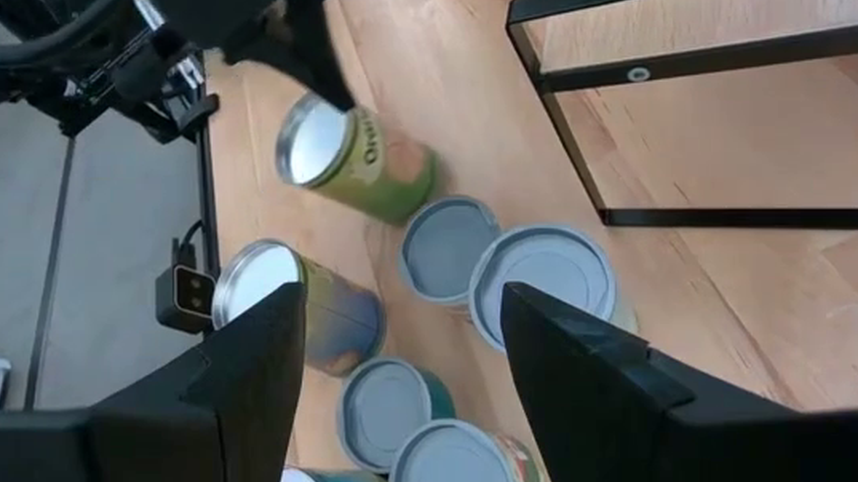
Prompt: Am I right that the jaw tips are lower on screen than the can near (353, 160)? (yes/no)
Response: yes

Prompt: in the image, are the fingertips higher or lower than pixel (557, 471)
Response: higher

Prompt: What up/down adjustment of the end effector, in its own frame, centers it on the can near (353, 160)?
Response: down: 2.6 centimetres

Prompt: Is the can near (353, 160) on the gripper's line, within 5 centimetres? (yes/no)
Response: yes

